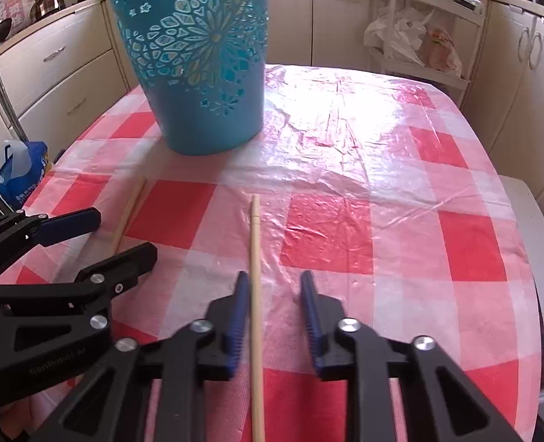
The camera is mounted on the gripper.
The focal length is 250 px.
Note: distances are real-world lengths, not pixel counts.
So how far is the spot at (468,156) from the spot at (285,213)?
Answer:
That's roughly 20.1 centimetres.
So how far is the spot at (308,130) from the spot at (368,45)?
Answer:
That's roughly 80.1 centimetres.
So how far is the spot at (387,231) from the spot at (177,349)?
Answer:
That's roughly 13.5 centimetres.
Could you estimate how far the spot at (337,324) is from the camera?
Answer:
7.9 centimetres, roughly.
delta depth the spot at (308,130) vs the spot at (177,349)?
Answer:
14.9 centimetres.
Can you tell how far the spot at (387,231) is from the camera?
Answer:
14.6 centimetres, roughly.
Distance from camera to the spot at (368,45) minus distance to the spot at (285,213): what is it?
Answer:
53.1 centimetres farther.
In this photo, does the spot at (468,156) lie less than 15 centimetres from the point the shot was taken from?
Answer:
no
